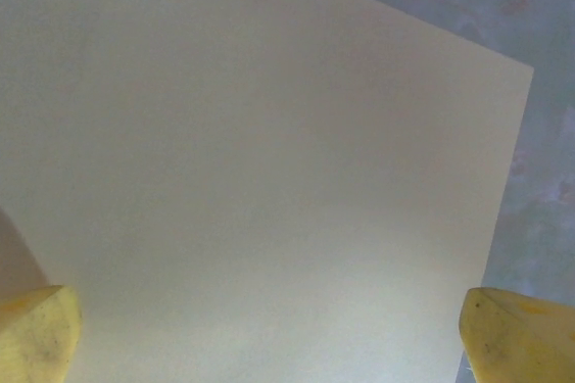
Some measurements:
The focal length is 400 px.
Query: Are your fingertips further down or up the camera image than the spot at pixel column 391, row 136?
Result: down
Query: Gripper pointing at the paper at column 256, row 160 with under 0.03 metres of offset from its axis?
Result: yes
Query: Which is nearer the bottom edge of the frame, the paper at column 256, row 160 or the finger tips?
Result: the finger tips
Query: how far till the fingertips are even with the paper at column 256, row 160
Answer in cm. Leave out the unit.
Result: 2.7
